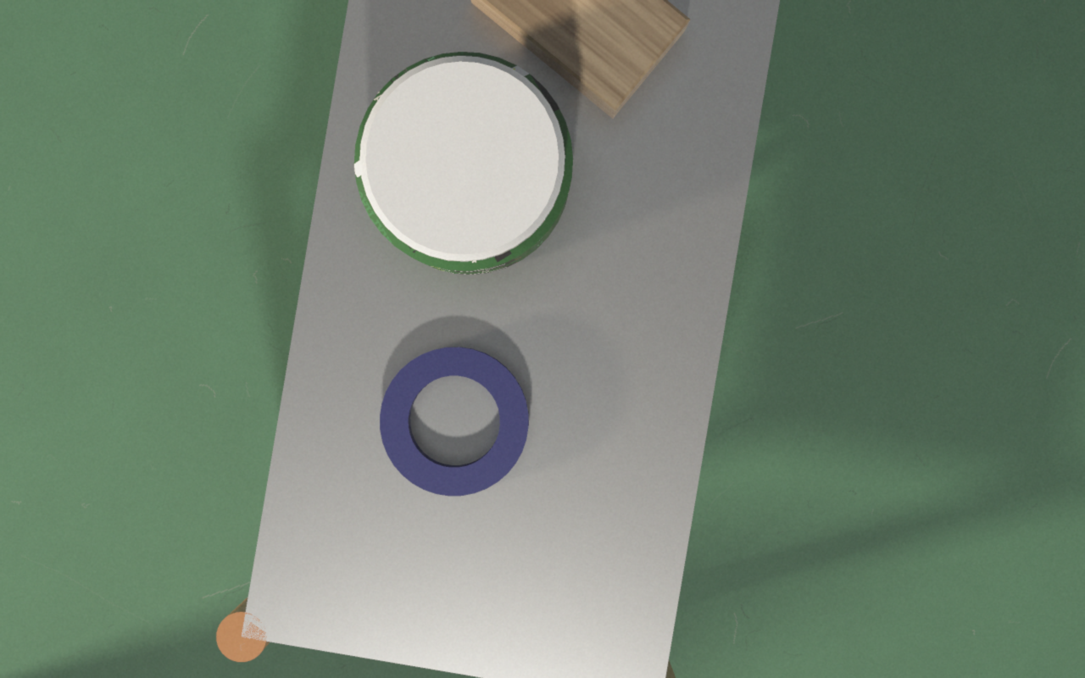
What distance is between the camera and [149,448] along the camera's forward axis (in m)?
1.59

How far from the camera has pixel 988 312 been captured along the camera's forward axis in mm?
1589

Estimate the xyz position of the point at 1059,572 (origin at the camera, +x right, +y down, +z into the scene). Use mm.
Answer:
(250, 113, 1590)

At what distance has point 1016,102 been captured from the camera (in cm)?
158.9

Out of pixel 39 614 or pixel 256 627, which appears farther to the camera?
pixel 39 614

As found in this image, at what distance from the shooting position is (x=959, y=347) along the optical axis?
5.214 ft

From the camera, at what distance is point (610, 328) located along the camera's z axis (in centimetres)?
116.4

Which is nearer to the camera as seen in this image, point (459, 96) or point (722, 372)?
point (459, 96)

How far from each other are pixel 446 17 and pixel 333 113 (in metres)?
0.05

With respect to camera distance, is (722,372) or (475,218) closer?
(475,218)

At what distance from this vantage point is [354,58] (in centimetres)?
116.3

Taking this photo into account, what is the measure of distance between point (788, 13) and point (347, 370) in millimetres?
494

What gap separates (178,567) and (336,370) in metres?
0.45

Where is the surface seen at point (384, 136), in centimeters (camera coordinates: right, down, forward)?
(-5.1, -6.5, 105.1)

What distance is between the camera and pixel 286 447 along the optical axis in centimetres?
116.4

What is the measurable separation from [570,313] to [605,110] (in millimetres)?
73

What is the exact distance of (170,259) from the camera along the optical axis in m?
1.59
